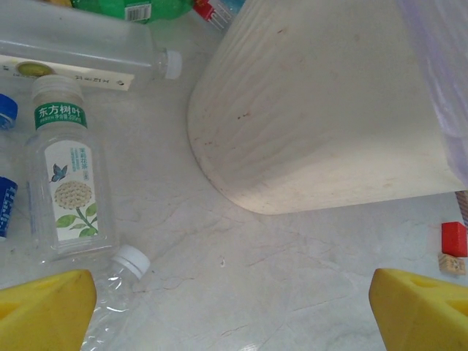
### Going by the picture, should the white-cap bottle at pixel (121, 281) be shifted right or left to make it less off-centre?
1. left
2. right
2

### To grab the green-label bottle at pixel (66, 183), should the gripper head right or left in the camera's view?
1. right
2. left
2

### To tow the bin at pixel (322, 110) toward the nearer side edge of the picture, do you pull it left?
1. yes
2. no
2

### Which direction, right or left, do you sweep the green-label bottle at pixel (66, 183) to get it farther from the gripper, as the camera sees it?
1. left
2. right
1

